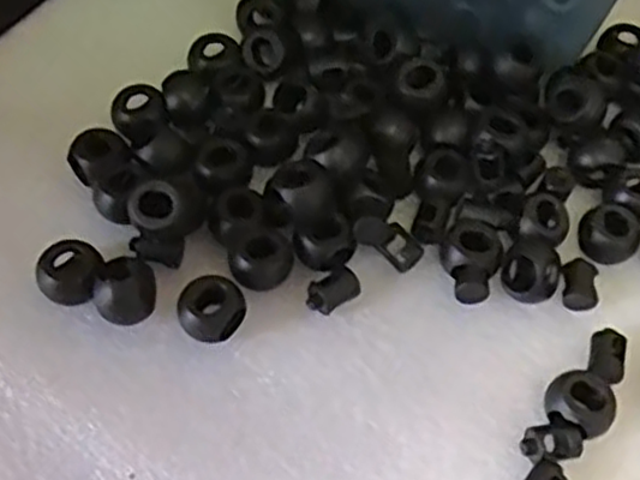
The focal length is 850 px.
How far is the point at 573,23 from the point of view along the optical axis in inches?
10.39

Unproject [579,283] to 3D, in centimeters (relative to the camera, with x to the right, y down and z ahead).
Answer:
(7.4, 1.3, 24.3)

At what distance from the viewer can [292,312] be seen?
9.28 inches

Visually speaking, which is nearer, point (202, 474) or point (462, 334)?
point (202, 474)

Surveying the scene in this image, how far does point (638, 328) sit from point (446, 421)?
0.204ft

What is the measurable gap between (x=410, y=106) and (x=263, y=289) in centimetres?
7.4

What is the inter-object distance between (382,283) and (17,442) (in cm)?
10.6

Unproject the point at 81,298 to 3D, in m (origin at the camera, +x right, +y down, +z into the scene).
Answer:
(-0.064, 0.016, 0.229)

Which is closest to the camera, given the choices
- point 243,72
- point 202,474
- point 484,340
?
point 202,474

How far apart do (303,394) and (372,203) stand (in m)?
0.06

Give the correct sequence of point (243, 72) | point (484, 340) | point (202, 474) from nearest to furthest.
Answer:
point (202, 474) → point (484, 340) → point (243, 72)

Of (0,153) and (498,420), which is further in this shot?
(0,153)

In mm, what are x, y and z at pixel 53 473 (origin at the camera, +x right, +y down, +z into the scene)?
(-65, 57, 207)

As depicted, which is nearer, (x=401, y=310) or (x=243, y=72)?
(x=401, y=310)

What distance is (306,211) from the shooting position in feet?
0.77

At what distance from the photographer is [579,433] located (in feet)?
0.71

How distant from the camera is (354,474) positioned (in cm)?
21.4

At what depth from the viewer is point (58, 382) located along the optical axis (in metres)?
0.22

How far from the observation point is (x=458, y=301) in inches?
9.48

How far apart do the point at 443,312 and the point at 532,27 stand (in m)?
0.10

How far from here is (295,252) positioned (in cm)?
23.8

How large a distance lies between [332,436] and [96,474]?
5.9 centimetres

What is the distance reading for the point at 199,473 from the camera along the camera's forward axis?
210 mm
